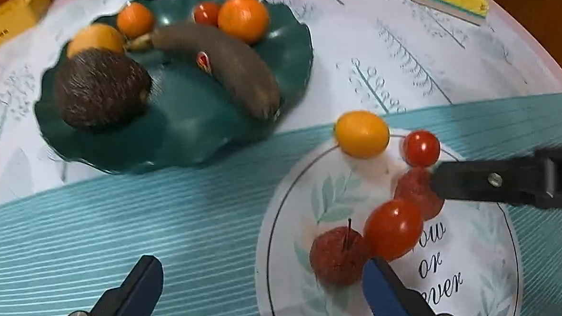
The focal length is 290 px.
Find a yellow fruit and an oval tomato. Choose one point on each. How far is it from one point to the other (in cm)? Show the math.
Yellow fruit: at (362, 134), depth ≈ 17.1 cm
Oval tomato: at (394, 229), depth ≈ 13.7 cm
Offset across the image ≈ 5.4 cm
Depth offset = 17.1 - 13.7 = 3.4 cm
Distance = √(offset across the image² + depth offset²) = √(5.4² + 3.4²) = 6.4 cm
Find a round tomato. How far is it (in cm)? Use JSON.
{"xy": [421, 147], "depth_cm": 17.3}
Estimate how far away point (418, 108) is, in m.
0.218
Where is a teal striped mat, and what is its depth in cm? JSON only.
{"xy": [118, 241], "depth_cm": 16.1}
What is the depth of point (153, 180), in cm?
18.1
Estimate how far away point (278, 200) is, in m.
0.175
